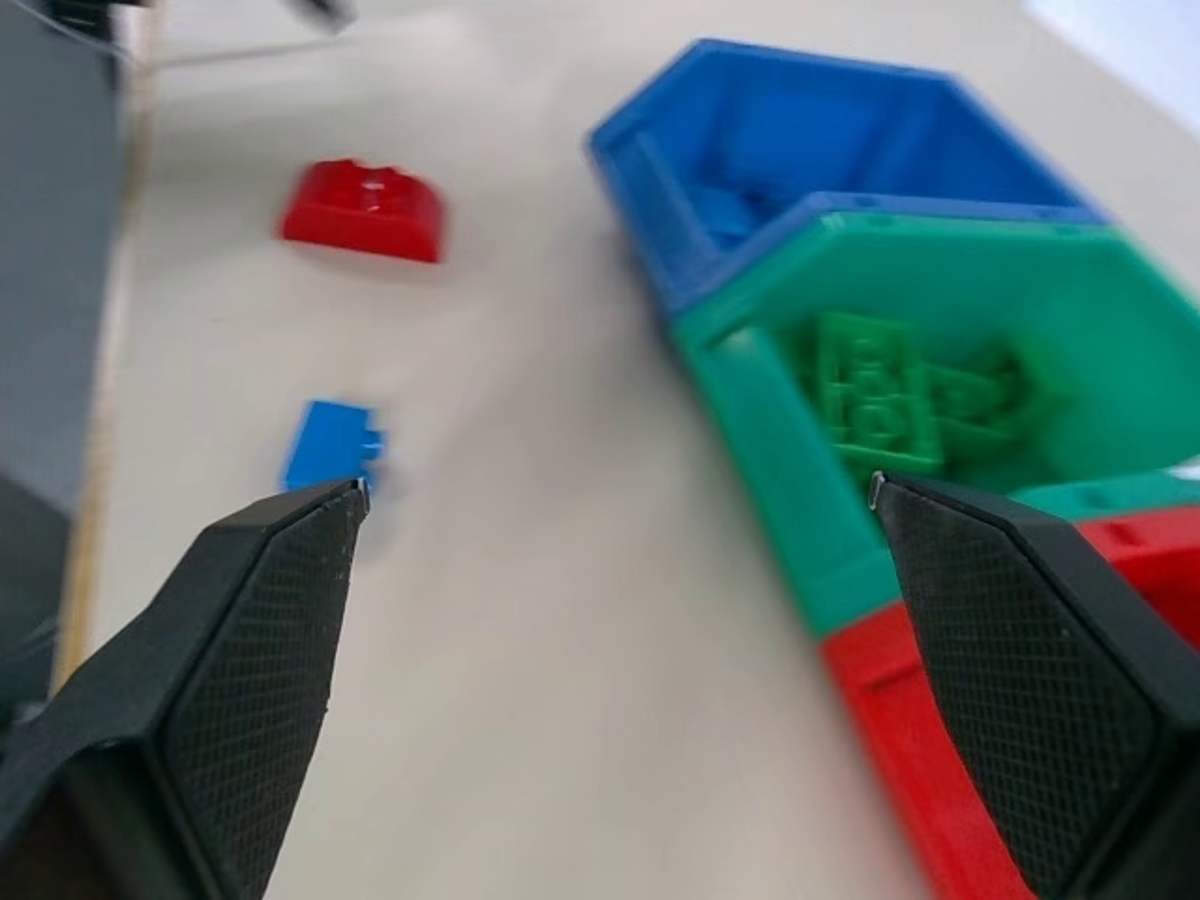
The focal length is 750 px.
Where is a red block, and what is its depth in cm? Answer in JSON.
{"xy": [347, 205], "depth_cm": 27.9}
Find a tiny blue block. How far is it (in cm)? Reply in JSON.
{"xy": [334, 445], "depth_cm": 21.4}
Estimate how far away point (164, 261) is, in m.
0.261
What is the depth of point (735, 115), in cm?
32.2
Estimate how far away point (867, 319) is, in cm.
25.4
